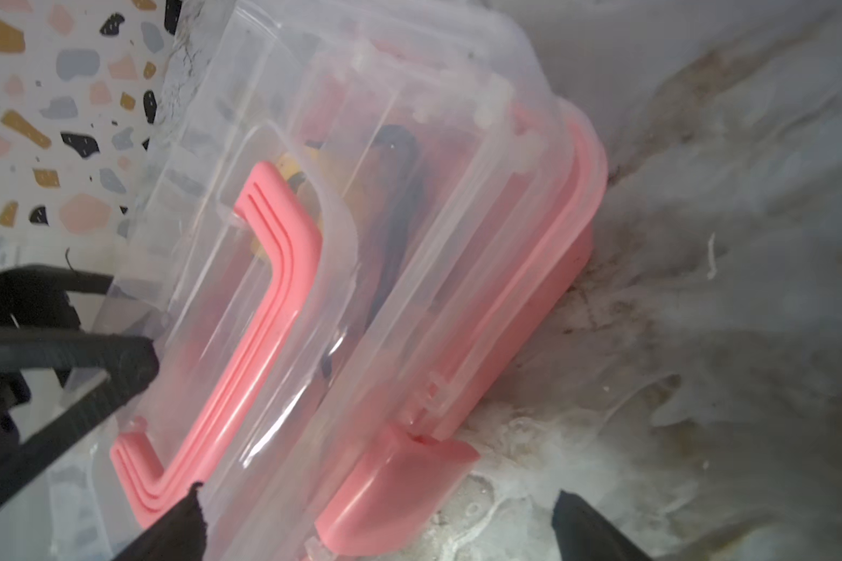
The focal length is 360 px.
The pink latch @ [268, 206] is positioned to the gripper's left.
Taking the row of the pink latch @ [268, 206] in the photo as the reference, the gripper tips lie below it.
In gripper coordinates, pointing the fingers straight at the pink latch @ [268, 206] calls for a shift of 38 mm left and 63 mm up.
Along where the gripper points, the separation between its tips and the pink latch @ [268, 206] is 55 mm.
